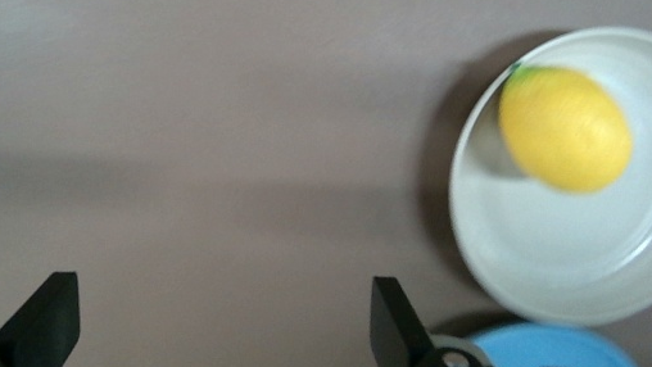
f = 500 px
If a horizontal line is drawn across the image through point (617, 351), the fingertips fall above it.
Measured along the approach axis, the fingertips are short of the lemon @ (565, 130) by 106 millimeters.
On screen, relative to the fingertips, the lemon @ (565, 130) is higher.
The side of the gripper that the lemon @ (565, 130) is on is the right.
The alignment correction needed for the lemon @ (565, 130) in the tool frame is 176 millimeters to the right and 43 millimeters up.
